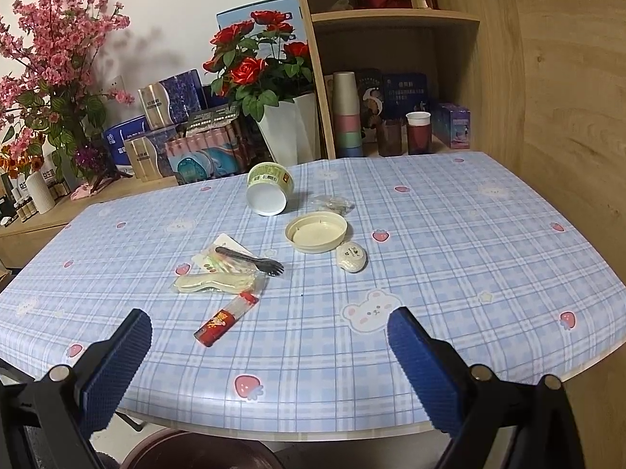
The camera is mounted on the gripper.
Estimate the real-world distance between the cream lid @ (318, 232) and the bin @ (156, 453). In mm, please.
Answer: About 441 millimeters.
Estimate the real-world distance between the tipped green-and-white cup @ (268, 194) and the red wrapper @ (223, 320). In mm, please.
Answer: About 244 millimeters.
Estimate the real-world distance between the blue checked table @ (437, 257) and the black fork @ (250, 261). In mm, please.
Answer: About 252 millimeters.
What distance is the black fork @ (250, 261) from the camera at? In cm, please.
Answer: About 40.4 centimeters.
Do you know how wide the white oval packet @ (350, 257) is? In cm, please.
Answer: About 4.4 centimeters.
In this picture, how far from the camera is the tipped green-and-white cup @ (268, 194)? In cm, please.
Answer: About 49.4 centimeters.
